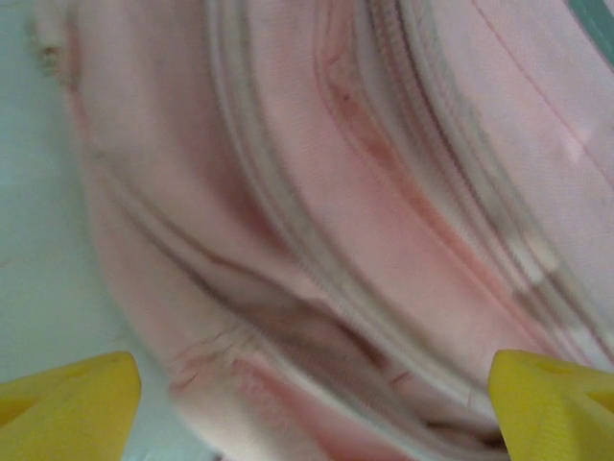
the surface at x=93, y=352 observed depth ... 12.6cm
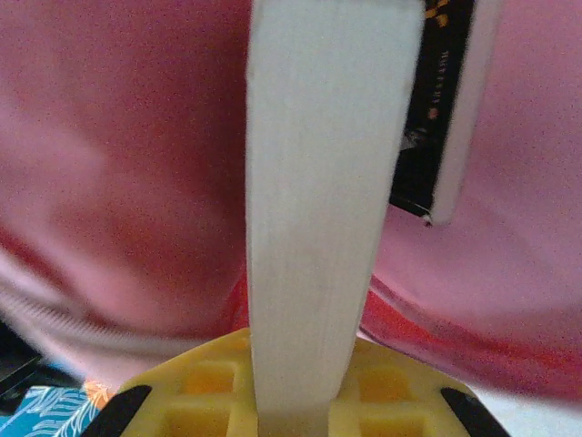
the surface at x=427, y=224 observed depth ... 16.8cm
